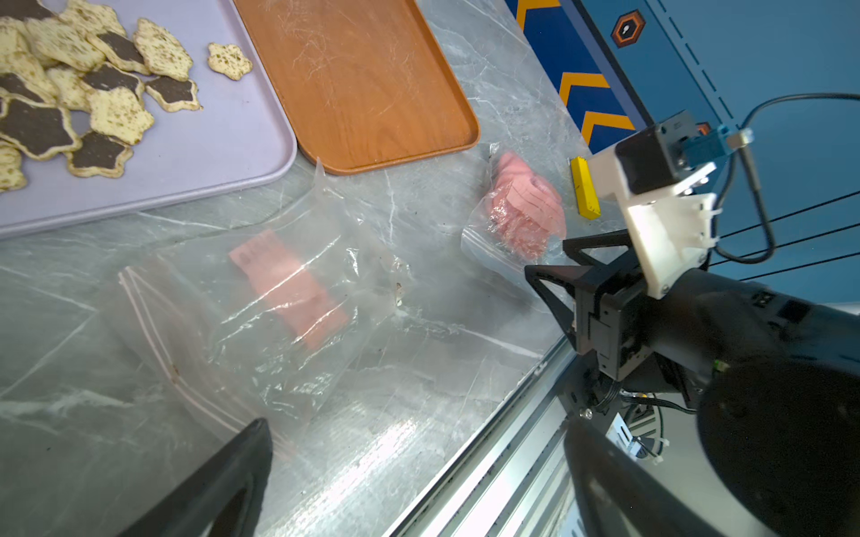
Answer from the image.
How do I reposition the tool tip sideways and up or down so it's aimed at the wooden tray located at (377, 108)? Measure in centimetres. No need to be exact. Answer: 4 to the left / 8 up
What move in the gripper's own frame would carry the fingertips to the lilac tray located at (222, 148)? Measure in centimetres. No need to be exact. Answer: 15 to the left / 6 up / 17 forward
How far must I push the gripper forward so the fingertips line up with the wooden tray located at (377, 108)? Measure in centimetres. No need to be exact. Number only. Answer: 28
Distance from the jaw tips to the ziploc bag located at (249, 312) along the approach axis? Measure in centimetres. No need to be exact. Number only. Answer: 10
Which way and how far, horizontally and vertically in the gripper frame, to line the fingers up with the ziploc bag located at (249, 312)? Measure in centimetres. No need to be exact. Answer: 11 to the left / 3 down
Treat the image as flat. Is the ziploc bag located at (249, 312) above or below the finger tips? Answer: above
